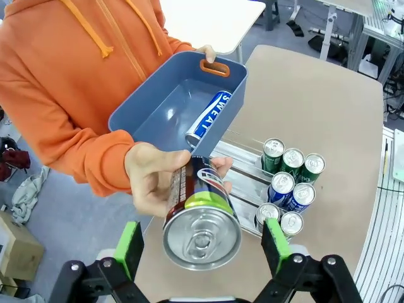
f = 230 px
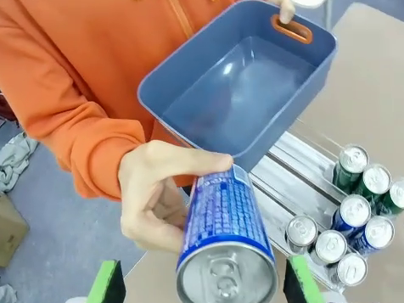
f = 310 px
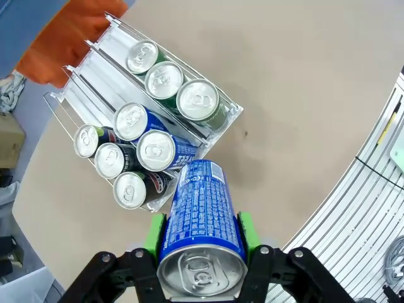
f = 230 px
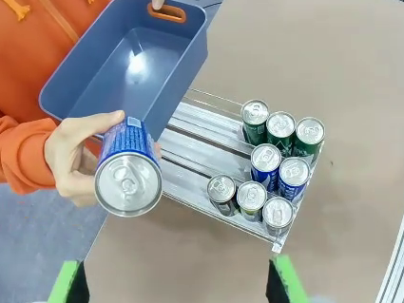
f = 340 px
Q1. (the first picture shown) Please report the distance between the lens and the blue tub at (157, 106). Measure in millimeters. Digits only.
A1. 538

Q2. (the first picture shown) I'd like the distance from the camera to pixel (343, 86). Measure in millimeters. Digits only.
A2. 751

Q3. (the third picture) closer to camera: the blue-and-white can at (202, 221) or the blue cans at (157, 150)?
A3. blue-and-white can

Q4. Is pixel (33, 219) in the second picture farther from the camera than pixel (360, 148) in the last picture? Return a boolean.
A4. True

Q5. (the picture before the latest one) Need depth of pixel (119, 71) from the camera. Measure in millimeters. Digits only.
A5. 444

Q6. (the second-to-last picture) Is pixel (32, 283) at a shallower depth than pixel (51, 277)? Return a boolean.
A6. True

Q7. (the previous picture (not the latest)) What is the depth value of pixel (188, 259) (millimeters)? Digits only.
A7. 102

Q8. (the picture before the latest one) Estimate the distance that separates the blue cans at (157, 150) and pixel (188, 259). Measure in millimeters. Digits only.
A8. 189

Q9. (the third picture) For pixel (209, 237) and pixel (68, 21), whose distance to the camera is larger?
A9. pixel (68, 21)

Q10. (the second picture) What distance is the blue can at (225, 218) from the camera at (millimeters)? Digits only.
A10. 169

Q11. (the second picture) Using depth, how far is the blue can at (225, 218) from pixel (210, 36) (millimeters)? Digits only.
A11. 388

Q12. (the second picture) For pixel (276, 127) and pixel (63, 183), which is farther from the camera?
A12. pixel (63, 183)

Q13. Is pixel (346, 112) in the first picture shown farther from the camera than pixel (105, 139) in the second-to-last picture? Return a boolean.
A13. True

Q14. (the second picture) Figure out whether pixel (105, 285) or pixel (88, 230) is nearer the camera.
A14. pixel (105, 285)

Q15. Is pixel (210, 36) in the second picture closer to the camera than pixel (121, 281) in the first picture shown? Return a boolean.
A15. False

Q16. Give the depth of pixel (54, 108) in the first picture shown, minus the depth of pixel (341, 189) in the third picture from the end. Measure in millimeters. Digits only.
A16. -171

